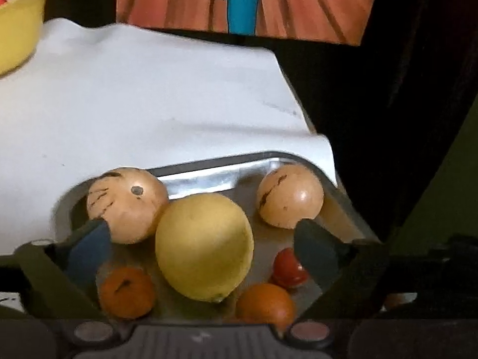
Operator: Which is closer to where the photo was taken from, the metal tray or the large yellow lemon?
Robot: the large yellow lemon
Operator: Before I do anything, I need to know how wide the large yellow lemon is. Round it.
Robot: 2 in
